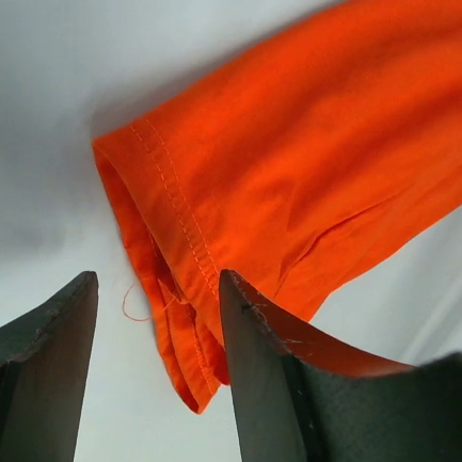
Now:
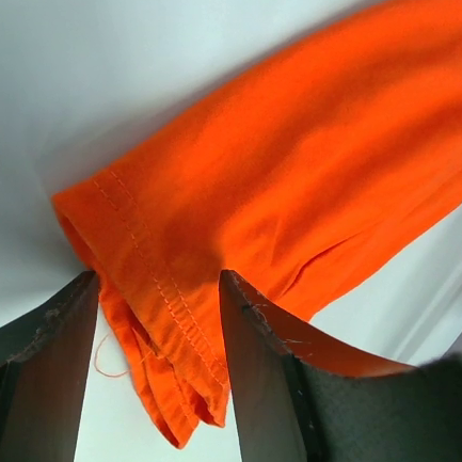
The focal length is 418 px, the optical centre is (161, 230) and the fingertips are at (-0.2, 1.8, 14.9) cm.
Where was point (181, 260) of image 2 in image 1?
[204, 207]
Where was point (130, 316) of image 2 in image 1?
[156, 265]
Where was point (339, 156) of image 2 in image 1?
[353, 127]
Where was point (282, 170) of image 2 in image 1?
[297, 133]
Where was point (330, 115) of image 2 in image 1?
[342, 86]
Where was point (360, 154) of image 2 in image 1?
[373, 128]
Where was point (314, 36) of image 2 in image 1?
[325, 12]
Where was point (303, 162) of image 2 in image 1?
[317, 128]
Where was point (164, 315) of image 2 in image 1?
[189, 259]
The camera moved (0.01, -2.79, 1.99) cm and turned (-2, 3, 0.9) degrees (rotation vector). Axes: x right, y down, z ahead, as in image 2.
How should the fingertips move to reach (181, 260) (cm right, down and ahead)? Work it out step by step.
Same point in image 1: (204, 207)
Lens distortion: small
Corrected for the turn = (204, 207) rotated by (2, -3, -0.9) degrees = (182, 192)
Parallax in y = 192 − 260 = -68 px
Pixels from centre = 192 − 230 = -38 px
Depth = (focal length × move down − pixels from centre × move ahead) / parallax = (418 × (-2.79) − (-38) × 1.99) / (-68) = (-1166.22 − (-75.62)) / (-68) = -1090.6 / (-68) = 16.0 cm
Right of the camera = (x − centre x) × depth / focal length = (181 − 161) × 16.0 / 418 = 0.8 cm
Down from the camera = (y − centre y) × depth / focal length = (260 − 230) × 16.0 / 418 = 1.1 cm
Offset = (right, down, depth) − fingertips = (0.8, 1.1, 16.0) − (-0.2, 1.8, 14.9) = (1.0, -0.7, 1.1) cm
Is that point where the fingertips would close? maybe
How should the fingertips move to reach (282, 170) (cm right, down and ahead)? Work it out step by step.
Same point in image 1: (297, 133)
Lens distortion: small
Corrected for the turn = (297, 133) rotated by (2, -3, -0.9) degrees = (273, 117)
Parallax in y = 117 − 170 = -53 px
Pixels from centre = 117 − 230 = -113 px
Depth = (focal length × move down − pixels from centre × move ahead) / parallax = (418 × (-2.79) − (-113) × 1.99) / (-53) = (-1166.22 − (-224.87)) / (-53) = -941.35 / (-53) = 17.8 cm
Right of the camera = (x − centre x) × depth / focal length = (282 − 161) × 17.8 / 418 = 5.2 cm
Down from the camera = (y − centre y) × depth / focal length = (170 − 230) × 17.8 / 418 = -2.6 cm
Offset = (right, down, depth) − fingertips = (5.2, -2.6, 17.8) − (-0.2, 1.8, 14.9) = (5.4, -4.4, 2.9) cm
Is that point where the fingertips would close? no
